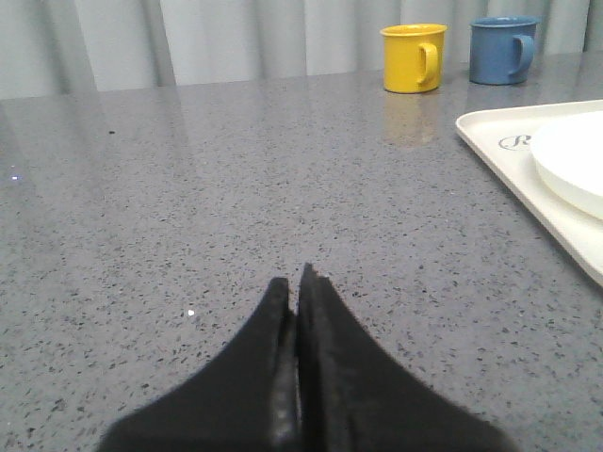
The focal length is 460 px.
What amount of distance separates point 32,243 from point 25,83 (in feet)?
1.643

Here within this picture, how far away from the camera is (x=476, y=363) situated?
0.182 metres

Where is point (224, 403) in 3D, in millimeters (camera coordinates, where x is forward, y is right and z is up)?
(64, -11, -27)

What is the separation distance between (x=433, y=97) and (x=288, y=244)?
0.335 meters

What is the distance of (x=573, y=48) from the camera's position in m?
0.675

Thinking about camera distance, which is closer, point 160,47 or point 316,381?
point 316,381

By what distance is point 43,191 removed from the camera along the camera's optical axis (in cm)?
37.7

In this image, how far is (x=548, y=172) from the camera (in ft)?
0.938

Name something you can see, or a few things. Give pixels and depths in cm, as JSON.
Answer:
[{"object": "tray", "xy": [527, 188], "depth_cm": 30.7}]

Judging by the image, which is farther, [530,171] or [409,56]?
[409,56]

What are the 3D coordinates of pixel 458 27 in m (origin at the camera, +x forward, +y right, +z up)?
(0.675, 0.226, 0.257)

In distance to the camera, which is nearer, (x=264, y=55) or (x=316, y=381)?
(x=316, y=381)

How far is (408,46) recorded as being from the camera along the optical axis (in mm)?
525

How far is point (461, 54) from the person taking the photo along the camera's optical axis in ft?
2.272

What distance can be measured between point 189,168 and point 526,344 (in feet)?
0.963

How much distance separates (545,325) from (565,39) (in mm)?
617

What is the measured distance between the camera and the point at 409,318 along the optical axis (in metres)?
0.208

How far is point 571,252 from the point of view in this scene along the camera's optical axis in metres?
0.232
